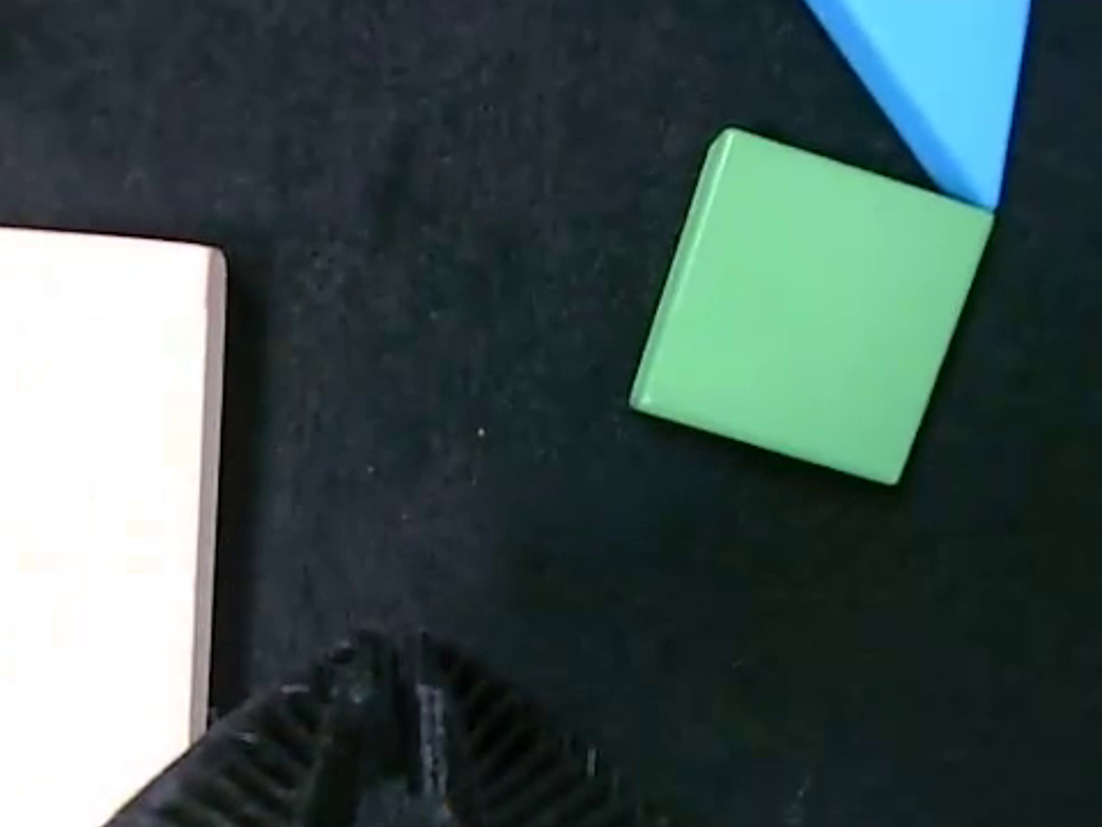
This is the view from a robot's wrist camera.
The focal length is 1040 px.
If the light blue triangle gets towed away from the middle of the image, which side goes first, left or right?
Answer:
right
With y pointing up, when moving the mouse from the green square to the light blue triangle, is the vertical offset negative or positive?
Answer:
positive
